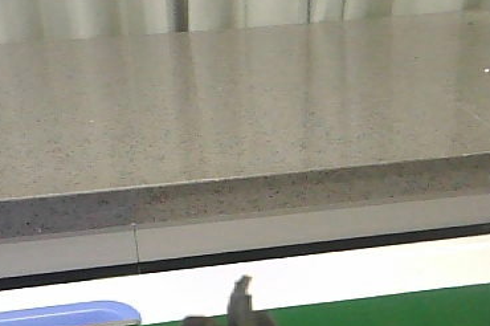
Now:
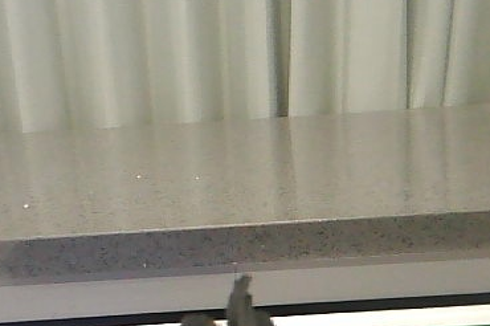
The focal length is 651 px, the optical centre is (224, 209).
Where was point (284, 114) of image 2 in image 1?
[183, 28]
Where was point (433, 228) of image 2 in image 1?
[325, 183]
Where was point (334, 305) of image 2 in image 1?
[233, 256]
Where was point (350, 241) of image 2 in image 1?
[247, 198]
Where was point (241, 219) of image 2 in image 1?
[138, 178]
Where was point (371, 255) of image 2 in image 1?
[267, 209]
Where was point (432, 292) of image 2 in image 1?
[324, 239]
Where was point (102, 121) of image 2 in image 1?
out of view
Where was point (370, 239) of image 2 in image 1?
[266, 195]
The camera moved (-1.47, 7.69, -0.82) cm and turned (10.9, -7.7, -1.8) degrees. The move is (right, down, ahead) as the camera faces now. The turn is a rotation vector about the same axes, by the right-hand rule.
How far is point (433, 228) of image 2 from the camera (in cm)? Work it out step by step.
Match in image 1: (325, 183)
Lens distortion: small
Without the rotation = (325, 183) rotated by (-10.9, 7.7, 1.8) degrees = (418, 314)
Shift in y = 314 - 228 = 86 px
Pixels from centre = 314 - 209 = 105 px
Depth = (focal length * move down - pixels from centre * move ahead) / shift = (651 * 7.69 - 105 * (-0.82)) / 86 = (5006.19 - (-86.1)) / 86 = 5092.29 / 86 = 59.2 cm
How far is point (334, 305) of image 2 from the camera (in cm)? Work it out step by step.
Match in image 1: (233, 256)
Lens distortion: small
Without the rotation = (233, 256) rotated by (-10.9, 7.7, 1.8) degrees = (320, 387)
Shift in y = 387 - 305 = 82 px
Pixels from centre = 387 - 209 = 178 px
Depth = (focal length * move down - pixels from centre * move ahead) / shift = (651 * 7.69 - 178 * (-0.82)) / 82 = (5006.19 - (-145.96)) / 82 = 5152.15 / 82 = 62.8 cm
